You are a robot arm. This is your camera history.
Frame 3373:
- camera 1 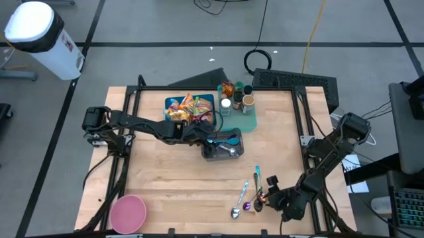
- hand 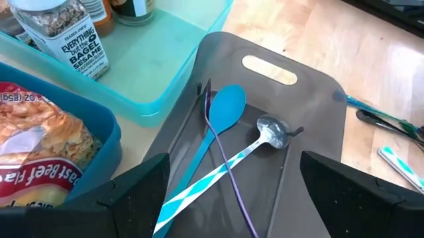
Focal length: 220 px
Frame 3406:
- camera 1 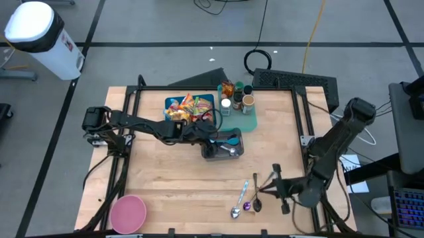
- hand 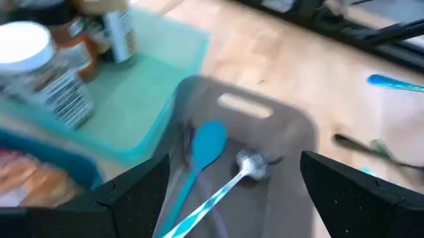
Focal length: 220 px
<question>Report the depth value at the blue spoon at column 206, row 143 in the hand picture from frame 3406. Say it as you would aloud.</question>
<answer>two hundred fifty millimetres</answer>
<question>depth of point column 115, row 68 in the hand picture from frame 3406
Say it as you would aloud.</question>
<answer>two hundred ninety-eight millimetres</answer>
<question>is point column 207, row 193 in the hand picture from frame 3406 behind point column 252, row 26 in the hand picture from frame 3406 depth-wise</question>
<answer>no</answer>
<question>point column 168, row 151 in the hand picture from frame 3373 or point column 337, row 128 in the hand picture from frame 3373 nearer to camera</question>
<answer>point column 337, row 128 in the hand picture from frame 3373</answer>
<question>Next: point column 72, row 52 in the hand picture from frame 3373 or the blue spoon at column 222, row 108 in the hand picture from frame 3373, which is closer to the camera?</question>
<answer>point column 72, row 52 in the hand picture from frame 3373</answer>
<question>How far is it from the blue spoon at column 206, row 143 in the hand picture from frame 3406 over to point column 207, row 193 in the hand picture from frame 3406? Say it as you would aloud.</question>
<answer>fifty-six millimetres</answer>
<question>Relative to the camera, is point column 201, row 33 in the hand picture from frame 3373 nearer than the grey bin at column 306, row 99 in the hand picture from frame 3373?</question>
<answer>no</answer>
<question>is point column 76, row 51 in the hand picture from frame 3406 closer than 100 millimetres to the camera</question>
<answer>no</answer>
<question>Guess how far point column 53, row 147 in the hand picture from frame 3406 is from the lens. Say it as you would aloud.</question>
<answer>one hundred sixty-five millimetres</answer>
